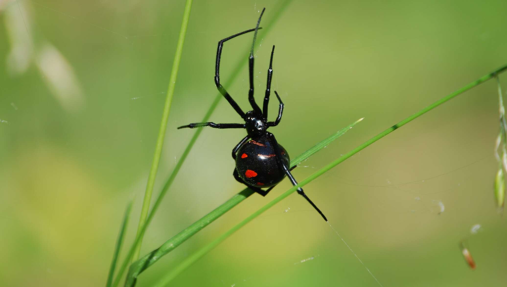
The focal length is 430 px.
**Question:** Estimate the camera's range to the black widow spider.
**Answer:** 6.8 cm

**Question:** How wide should I open the fingers to get around the black widow spider?
**Answer:** 1.6 cm

